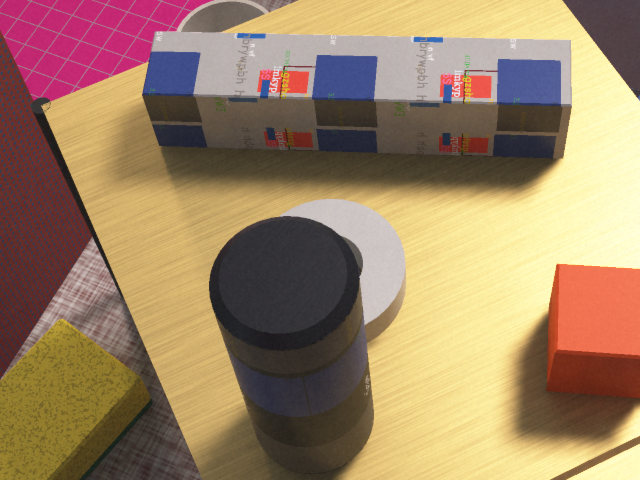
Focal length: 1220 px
What's the z-distance of the box located at (x=360, y=93) from the camera?
approx. 571 mm

the depth at the can located at (x=296, y=340)?
approx. 413 mm

How far off is pixel (x=83, y=243) from whoever took this picture?
approx. 1597 mm

Which is closer to where the photo was taken from, pixel (x=34, y=438) or pixel (x=30, y=284)?
pixel (x=34, y=438)

what's the real distance the box located at (x=360, y=93) to pixel (x=236, y=467)
approx. 181 mm

Where along the depth axis is pixel (x=236, y=467), counting from the camera?
approx. 530 mm

How far are pixel (x=34, y=438) and the can located at (x=296, y=340) from each other?
approx. 367 mm

